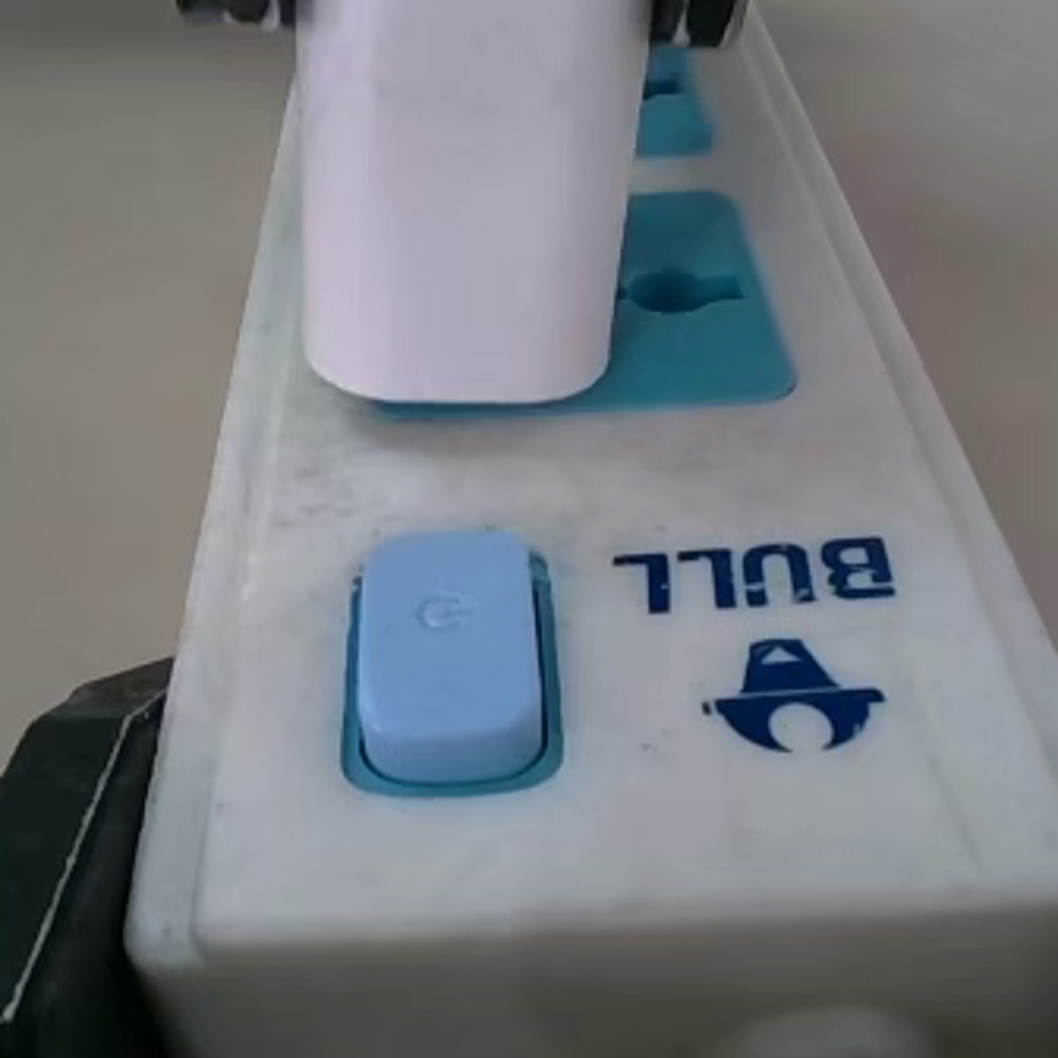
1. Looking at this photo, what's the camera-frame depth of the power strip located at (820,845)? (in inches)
2.6 in
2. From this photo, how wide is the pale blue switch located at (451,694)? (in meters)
0.011 m
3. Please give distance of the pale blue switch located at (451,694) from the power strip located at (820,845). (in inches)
0.9 in
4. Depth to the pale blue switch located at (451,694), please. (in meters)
0.070 m
